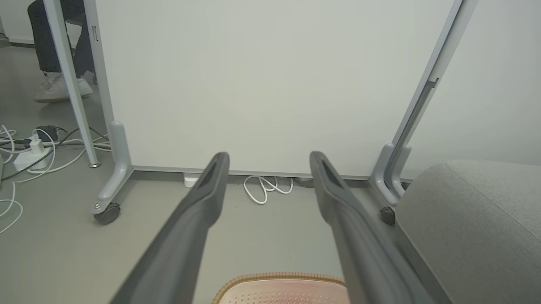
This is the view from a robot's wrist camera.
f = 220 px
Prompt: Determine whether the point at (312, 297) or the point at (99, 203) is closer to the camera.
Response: Going with the point at (312, 297).

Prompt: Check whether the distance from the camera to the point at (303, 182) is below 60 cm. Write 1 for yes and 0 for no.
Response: 0

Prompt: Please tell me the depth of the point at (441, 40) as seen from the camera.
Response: 63.3 cm, roughly.

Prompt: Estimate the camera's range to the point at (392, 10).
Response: The camera is 57.6 cm from the point at (392, 10).

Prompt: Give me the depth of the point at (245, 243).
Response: Approximately 65.8 cm.

